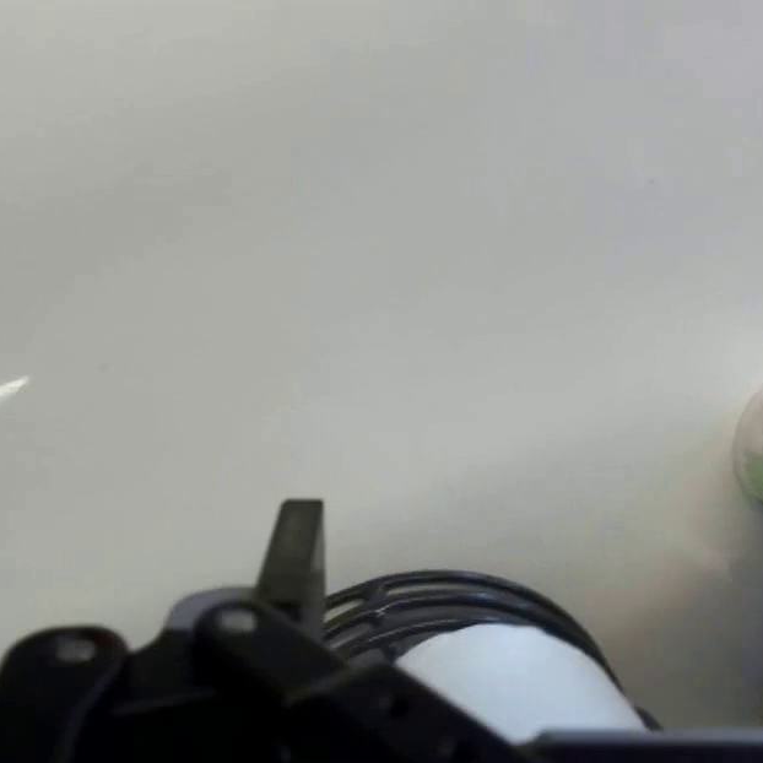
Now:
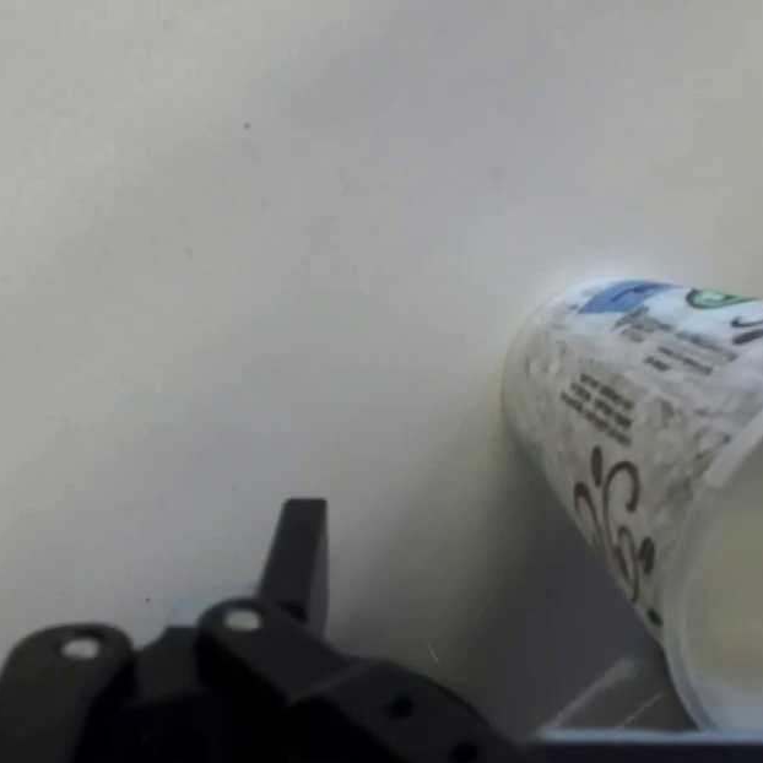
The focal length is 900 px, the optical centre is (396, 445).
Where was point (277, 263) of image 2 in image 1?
[635, 281]
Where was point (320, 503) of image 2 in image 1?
on the gripper
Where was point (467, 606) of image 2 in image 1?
[658, 592]
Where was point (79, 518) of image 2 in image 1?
[436, 412]
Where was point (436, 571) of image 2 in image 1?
[648, 553]
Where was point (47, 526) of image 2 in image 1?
[414, 410]
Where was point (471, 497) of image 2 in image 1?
[693, 503]
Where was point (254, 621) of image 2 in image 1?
on the gripper
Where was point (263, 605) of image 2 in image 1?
on the gripper
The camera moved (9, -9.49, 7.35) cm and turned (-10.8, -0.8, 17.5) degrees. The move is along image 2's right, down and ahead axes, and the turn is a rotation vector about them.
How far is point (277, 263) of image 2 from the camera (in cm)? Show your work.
Match in image 1: (635, 281)
Lens distortion: small
Without the rotation = (635, 281) rotated by (10.8, 0.8, -17.5) degrees = (572, 26)
Shift in x = 572 - 277 = 295 px
Pixels from centre = 572 - 396 = 176 px
Depth = (focal length · move right - pixels from centre · move ahead) / shift = (900 · 9 - 176 · 7.35) / 295 = (8100 - 1293.6) / 295 = 6806.4 / 295 = 23.1 cm
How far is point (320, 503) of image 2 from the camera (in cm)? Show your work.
Match in image 1: it moves with the camera, so can't triangulate
Depth by eye ≈ 15.4 cm
